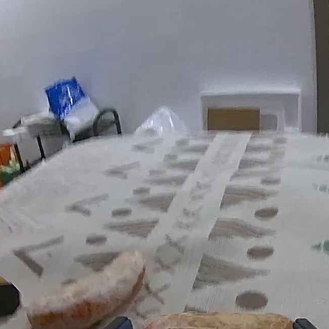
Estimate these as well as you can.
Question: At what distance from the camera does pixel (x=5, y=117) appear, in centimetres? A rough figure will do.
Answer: 228 cm

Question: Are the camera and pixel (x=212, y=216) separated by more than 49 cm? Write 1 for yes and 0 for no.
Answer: 0

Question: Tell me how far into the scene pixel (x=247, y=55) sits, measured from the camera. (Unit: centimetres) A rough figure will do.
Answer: 160 cm

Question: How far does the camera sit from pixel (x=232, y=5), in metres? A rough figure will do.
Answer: 1.55 m

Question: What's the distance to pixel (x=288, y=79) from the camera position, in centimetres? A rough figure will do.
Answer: 157 cm

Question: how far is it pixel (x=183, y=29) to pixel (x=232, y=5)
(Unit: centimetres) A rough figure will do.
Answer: 25 cm

